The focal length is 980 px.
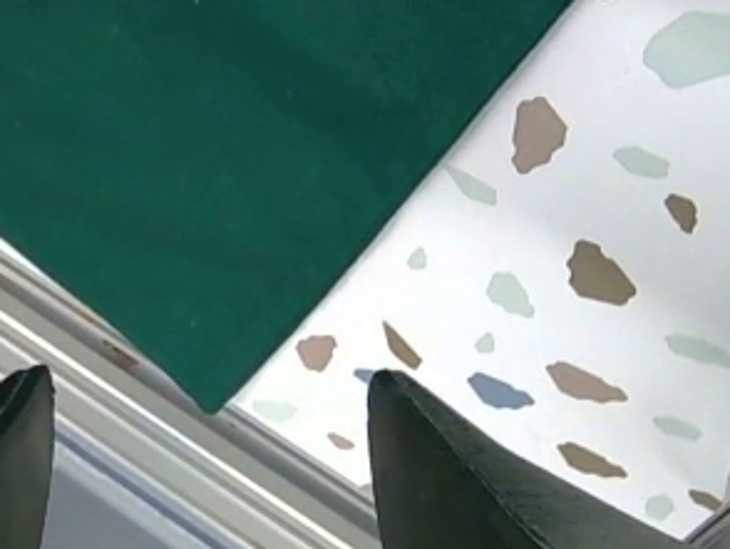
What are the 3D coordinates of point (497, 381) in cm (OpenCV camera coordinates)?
(3.7, 3.0, 28.7)

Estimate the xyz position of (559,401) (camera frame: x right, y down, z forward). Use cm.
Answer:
(5.3, 3.5, 28.1)

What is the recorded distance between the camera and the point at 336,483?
0.358m

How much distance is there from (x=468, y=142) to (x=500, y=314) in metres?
0.054

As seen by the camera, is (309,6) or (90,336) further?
(90,336)

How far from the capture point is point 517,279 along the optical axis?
0.260 m

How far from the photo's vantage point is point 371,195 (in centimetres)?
25.7

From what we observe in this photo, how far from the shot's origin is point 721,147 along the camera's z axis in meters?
0.213

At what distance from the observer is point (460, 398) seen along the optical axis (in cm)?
29.9

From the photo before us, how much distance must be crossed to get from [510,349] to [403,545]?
15.7cm

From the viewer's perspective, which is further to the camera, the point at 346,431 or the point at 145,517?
the point at 145,517

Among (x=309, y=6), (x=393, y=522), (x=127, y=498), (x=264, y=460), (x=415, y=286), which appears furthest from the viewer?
(x=127, y=498)

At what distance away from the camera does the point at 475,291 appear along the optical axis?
0.881ft

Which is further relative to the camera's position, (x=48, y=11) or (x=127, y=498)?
(x=127, y=498)

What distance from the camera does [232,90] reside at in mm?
254

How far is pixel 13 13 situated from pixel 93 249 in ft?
0.292

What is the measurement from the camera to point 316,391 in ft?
1.079

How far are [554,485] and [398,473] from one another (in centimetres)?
2.9

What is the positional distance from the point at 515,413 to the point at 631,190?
89mm

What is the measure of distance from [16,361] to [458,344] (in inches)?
8.58

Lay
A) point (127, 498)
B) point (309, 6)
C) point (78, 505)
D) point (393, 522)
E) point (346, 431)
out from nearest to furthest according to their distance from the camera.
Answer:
point (393, 522) → point (309, 6) → point (346, 431) → point (127, 498) → point (78, 505)

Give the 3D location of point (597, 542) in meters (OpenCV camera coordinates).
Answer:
(0.019, 0.022, 0.083)

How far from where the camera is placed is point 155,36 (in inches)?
9.98
